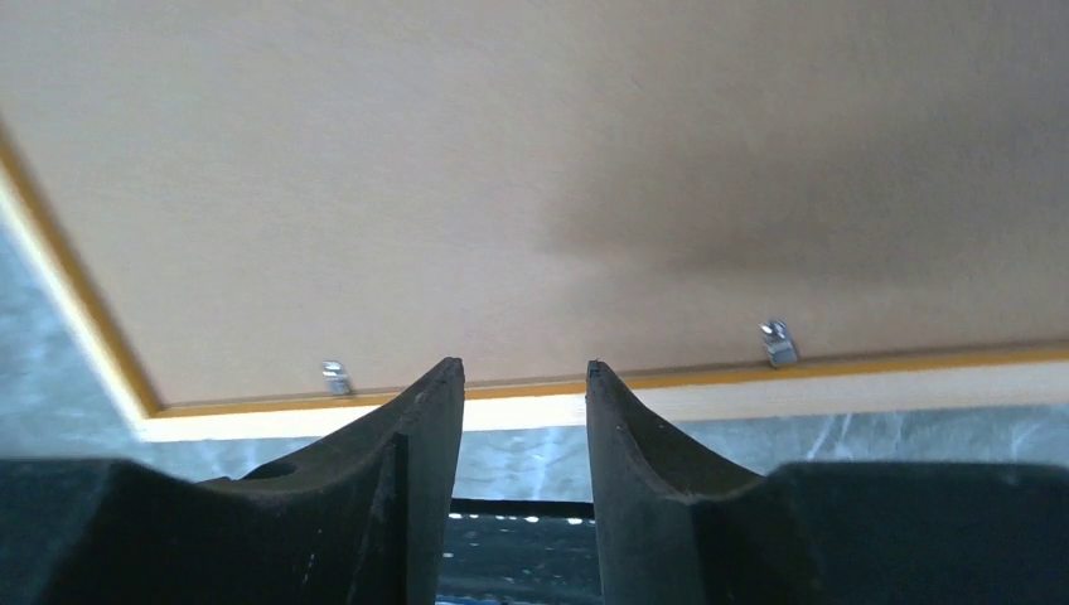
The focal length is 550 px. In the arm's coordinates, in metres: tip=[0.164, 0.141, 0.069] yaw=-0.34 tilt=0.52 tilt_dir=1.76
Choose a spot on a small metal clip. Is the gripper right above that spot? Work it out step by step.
Small metal clip: at (780, 349)
Going straight down, the gripper lands at: (575, 284)
Error right in the image ≈ 0.074 m
Error up in the image ≈ -0.017 m
Image right, in the arm's axes = (cos(yaw), sin(yaw)) = (cos(-0.34), sin(-0.34)) = (0.943, -0.333)
Image up, in the arm's axes = (-sin(yaw), cos(yaw)) = (0.333, 0.943)
Move = error right * image right + error up * image up = 0.074 * (0.943, -0.333) + (-0.017) * (0.333, 0.943) = (0.064, -0.041) m
New position = tip + move = (0.164, 0.141) + (0.064, -0.041) = (0.228, 0.100) m
Distance to move = sqrt(0.064^2 + (-0.041)^2) = 0.076 m
Lined up (within 0.02 m)? 0.076 >= 0.02, so no
